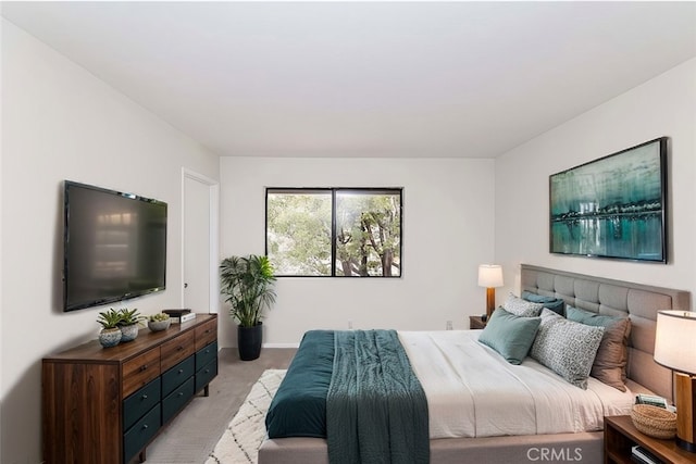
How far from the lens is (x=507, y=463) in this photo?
2018 mm

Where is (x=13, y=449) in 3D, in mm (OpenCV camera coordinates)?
(-1773, 1153, 1836)

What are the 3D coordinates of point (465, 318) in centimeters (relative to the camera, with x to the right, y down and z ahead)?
(164, 121, 482)

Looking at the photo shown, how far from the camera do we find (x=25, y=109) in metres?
1.89

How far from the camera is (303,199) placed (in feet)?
16.1

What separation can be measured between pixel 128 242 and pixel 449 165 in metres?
3.92

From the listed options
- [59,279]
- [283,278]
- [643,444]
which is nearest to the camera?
[643,444]

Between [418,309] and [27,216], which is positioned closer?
[27,216]

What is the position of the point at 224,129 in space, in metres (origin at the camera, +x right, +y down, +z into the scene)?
(-1.26, -1.04, 3.54)

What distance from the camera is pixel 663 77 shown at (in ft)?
7.40

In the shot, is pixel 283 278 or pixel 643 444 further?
pixel 283 278

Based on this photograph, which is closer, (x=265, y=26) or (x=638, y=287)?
(x=265, y=26)

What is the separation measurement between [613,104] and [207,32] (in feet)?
9.56

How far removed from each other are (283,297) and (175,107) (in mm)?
2740

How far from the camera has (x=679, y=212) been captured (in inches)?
84.8

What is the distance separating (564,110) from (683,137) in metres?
0.95

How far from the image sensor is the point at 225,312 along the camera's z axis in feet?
15.4

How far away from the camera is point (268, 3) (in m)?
1.60

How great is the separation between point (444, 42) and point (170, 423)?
3308mm

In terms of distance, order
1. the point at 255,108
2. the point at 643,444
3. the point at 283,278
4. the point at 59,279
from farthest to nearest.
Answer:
the point at 283,278
the point at 255,108
the point at 59,279
the point at 643,444

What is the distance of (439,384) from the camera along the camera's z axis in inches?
87.3

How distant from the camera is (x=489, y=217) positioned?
15.9 feet

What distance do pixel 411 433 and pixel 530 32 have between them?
229 cm
